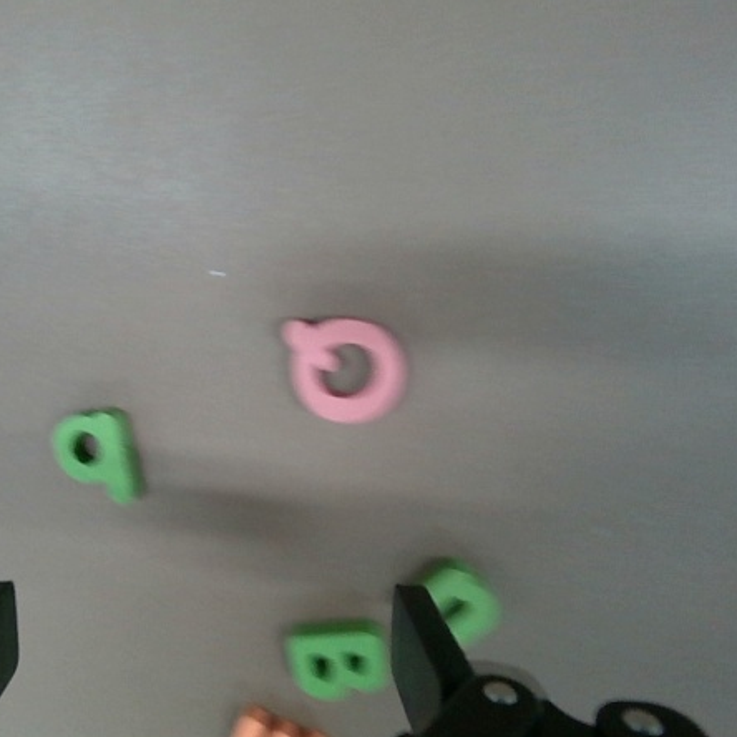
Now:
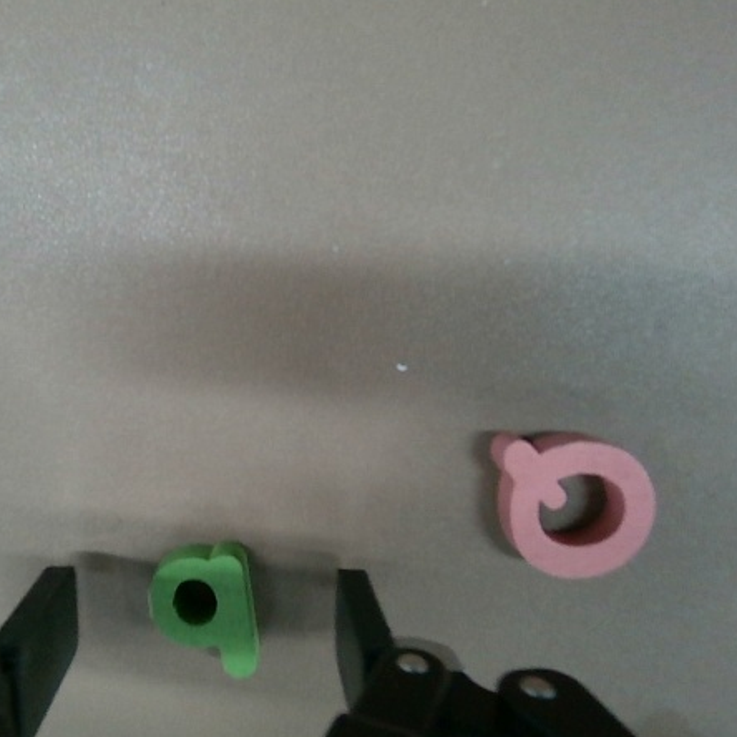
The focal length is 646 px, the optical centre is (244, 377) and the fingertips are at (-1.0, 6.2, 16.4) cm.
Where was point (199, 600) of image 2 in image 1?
[89, 446]
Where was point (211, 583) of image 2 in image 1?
[97, 434]
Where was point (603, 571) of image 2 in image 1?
[368, 416]
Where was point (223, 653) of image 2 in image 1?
[109, 485]
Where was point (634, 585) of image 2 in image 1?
[390, 425]
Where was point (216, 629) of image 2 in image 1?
[103, 468]
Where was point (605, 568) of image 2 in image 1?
[369, 414]
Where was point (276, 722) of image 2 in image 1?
[158, 541]
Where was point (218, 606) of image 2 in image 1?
[103, 451]
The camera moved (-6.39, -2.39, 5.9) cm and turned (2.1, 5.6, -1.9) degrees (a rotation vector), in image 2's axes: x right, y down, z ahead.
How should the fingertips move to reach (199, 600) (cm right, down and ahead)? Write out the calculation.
Match in image 1: (89, 446)
Lens distortion: small
Without the rotation = (89, 446) rotated by (-2.1, -5.6, 1.9) degrees = (17, 466)
Parallax in x = 17 - 199 = -182 px
Pixels from centre = 17 - 244 = -227 px
Depth = (focal length * move right - pixels from centre * move ahead) / parallax = (646 * (-6.39) - (-227) * 5.9) / (-182) = (-4127.94 - (-1339.3)) / (-182) = -2788.64 / (-182) = 15.3 cm
Right of the camera = (x - centre x) * depth / focal length = (199 - 244) * 15.3 / 646 = -1.1 cm
Down from the camera = (y - centre y) * depth / focal length = (600 - 377) * 15.3 / 646 = 5.3 cm
Offset = (right, down, depth) - fingertips = (-1.1, 5.3, 15.3) - (-1.0, 6.2, 16.4) = (-0.1, -0.9, -1.1) cm
If I closed now, would that point be between the fingertips? yes
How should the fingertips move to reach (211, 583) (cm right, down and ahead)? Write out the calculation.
Match in image 1: (97, 434)
Lens distortion: small
Without the rotation = (97, 434) rotated by (-2.1, -5.6, 1.9) degrees = (26, 454)
Parallax in x = 26 - 211 = -185 px
Pixels from centre = 26 - 244 = -218 px
Depth = (focal length * move right - pixels from centre * move ahead) / parallax = (646 * (-6.39) - (-218) * 5.9) / (-185) = (-4127.94 - (-1286.2)) / (-185) = -2841.74 / (-185) = 15.4 cm
Right of the camera = (x - centre x) * depth / focal length = (211 - 244) * 15.4 / 646 = -0.8 cm
Down from the camera = (y - centre y) * depth / focal length = (583 - 377) * 15.4 / 646 = 4.9 cm
Offset = (right, down, depth) - fingertips = (-0.8, 4.9, 15.4) - (-1.0, 6.2, 16.4) = (0.2, -1.3, -1.0) cm
If I closed now, would that point be between the fingertips? maybe
